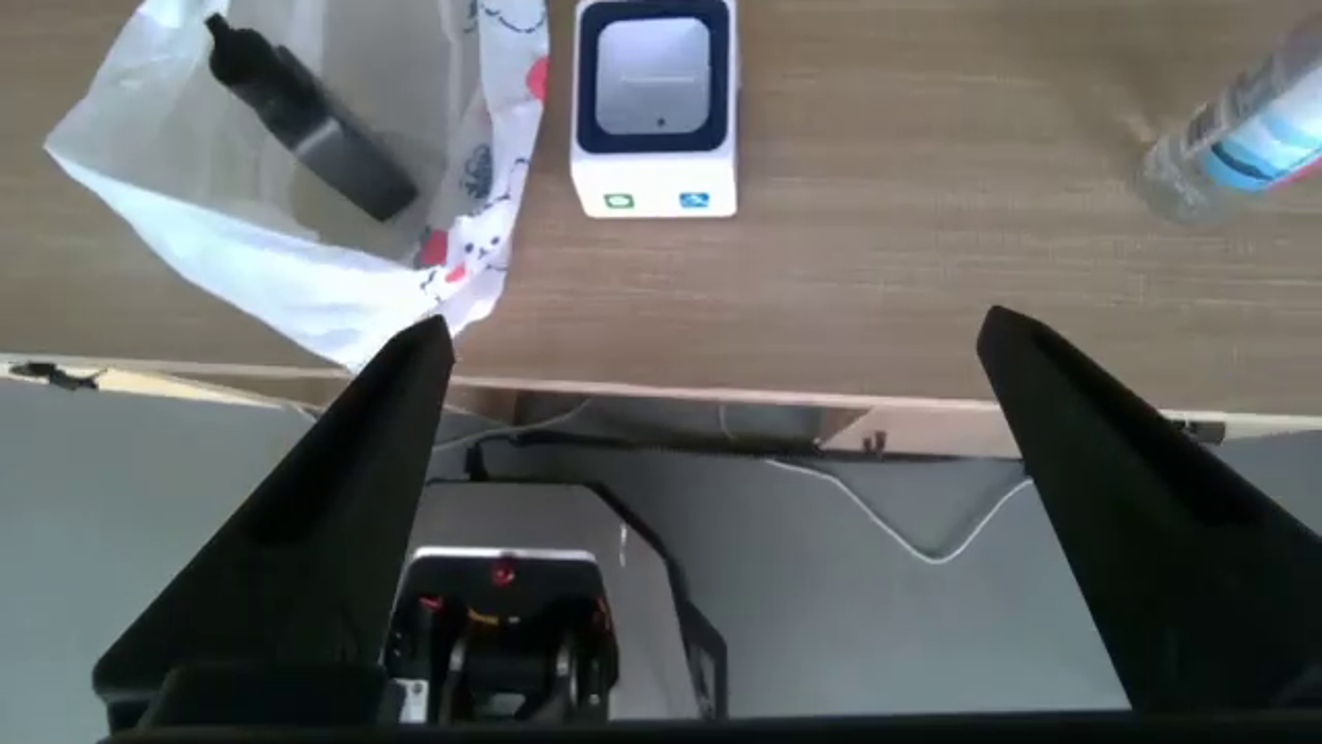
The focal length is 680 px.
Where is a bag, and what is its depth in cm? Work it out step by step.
Pixel: (248, 228)
Edge pixels: (85, 186), (523, 186)
Apparent size = 523 - 85 = 438 px
Actual size: about 22.9 cm
Distance = focal length * actual size / apparent size = 680 * 22.9 / 438 = 35.6 cm
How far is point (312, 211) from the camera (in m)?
0.441
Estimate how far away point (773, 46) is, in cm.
43.9
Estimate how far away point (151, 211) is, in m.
0.342
